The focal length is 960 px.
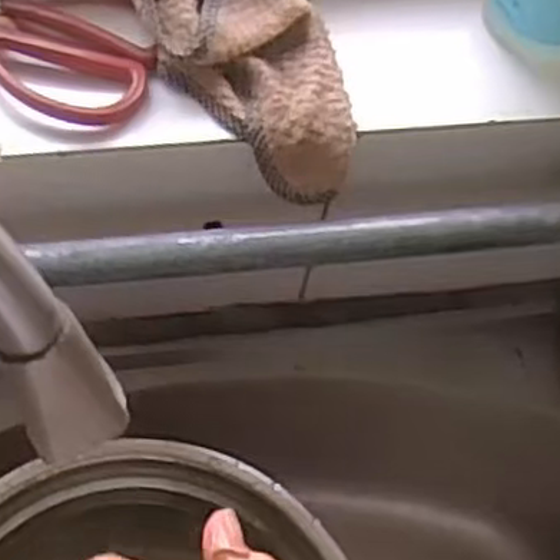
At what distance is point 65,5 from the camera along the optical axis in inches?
18.09

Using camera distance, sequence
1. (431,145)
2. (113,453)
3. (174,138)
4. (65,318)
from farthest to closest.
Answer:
(431,145)
(113,453)
(174,138)
(65,318)

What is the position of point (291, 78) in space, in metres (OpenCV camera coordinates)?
(0.005, -0.096, 0.452)

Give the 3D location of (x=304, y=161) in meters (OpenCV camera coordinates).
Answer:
(0.011, -0.056, 0.449)

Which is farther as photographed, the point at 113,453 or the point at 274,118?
the point at 113,453

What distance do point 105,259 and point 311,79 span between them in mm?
129

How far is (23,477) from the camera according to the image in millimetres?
482

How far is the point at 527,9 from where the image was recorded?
18.51 inches

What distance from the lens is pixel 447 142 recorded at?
0.54 metres

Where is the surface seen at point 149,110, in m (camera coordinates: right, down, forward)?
(-0.061, -0.079, 0.442)

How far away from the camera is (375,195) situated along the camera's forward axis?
56.7 centimetres

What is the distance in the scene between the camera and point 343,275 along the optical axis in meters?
0.58

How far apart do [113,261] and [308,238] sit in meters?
0.09

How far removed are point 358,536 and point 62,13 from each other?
1.626ft

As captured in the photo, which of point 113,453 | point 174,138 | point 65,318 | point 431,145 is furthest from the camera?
point 431,145

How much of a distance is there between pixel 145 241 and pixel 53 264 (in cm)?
4.3

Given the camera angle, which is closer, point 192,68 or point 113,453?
point 192,68

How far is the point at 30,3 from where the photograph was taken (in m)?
0.45

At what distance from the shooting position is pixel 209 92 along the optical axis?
1.467 feet

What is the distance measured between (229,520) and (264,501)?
0.14 metres

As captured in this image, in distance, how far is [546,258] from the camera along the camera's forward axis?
60.3 centimetres

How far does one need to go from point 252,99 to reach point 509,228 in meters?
0.14

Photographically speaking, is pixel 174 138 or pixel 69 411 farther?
pixel 174 138
